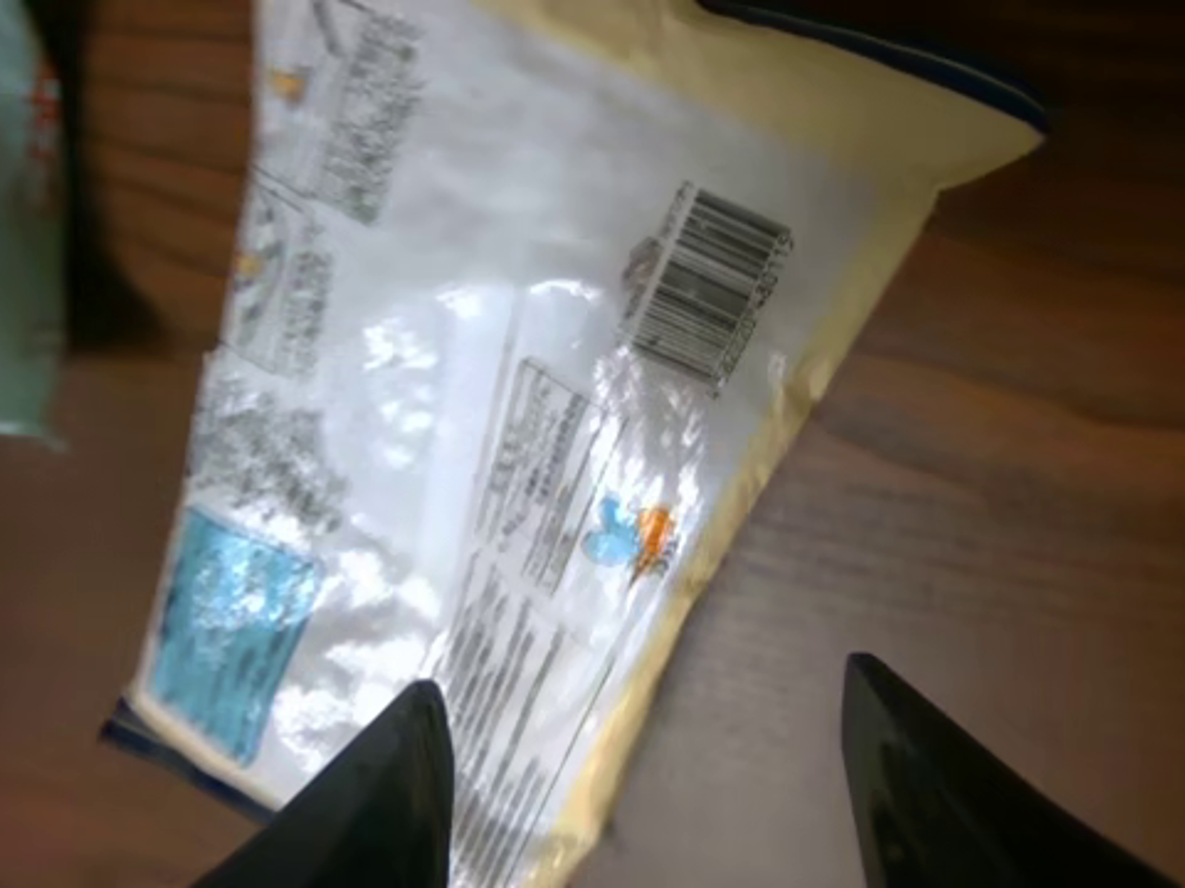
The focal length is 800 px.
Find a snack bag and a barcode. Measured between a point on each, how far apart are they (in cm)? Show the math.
Snack bag: at (593, 193), depth ≈ 15.9 cm
Barcode: at (714, 284), depth ≈ 15.7 cm
Offset in the image plane ≈ 3.0 cm
Depth offset = 15.9 - 15.7 = 0.2 cm
Straight-line distance = √(offset in the image plane² + depth offset²) = √(3.0² + 0.2²) = 3.0 cm
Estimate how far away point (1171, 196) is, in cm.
13.3
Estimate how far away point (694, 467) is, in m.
0.170
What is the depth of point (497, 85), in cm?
15.9
